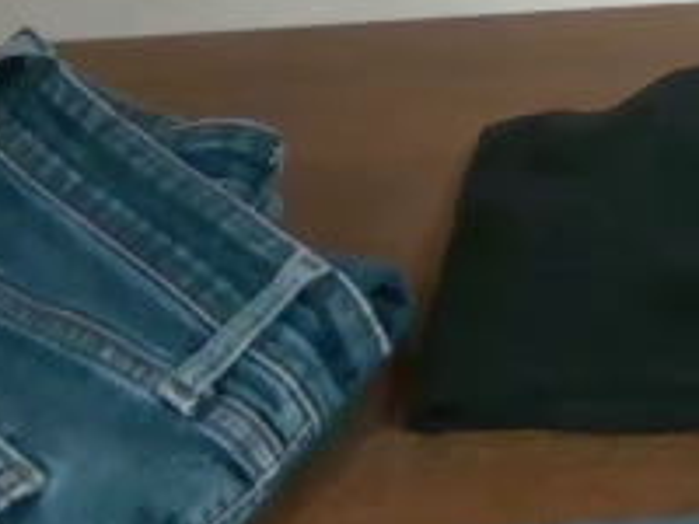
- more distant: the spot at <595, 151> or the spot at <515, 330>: spot at <595, 151>
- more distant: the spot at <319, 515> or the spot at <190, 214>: spot at <190, 214>
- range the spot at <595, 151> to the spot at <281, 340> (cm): 16.3
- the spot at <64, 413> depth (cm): 34.7
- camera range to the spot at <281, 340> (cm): 35.3
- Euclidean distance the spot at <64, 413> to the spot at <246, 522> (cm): 6.0
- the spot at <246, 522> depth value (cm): 33.8
